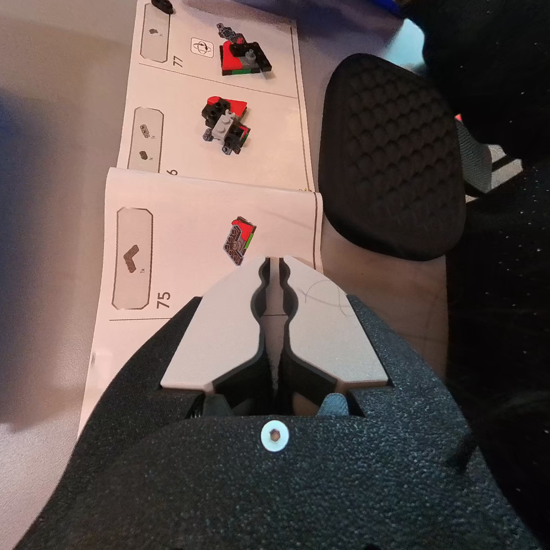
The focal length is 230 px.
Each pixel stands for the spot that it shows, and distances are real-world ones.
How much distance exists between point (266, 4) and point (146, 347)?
30.0 cm

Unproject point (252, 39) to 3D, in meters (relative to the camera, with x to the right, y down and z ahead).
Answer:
(-0.019, -0.195, 0.193)

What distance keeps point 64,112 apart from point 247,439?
0.652 ft

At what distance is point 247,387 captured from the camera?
72 mm

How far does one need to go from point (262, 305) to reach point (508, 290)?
0.174m

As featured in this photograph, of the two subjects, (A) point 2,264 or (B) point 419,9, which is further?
(B) point 419,9

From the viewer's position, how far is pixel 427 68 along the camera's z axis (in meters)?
0.266

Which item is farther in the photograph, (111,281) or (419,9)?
(419,9)

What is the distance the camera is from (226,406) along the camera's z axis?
2.29 inches

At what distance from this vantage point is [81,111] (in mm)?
141

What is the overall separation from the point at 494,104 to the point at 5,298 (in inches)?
15.97

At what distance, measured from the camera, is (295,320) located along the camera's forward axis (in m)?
0.084

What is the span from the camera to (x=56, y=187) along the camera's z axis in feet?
0.418

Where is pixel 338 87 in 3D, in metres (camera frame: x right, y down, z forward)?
(0.051, -0.150, 0.186)

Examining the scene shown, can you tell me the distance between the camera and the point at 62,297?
0.116 m

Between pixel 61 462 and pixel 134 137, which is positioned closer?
pixel 61 462

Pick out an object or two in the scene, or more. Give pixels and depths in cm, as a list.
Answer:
- instruction booklet (208, 165): 15.5 cm

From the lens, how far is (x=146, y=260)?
0.128 meters
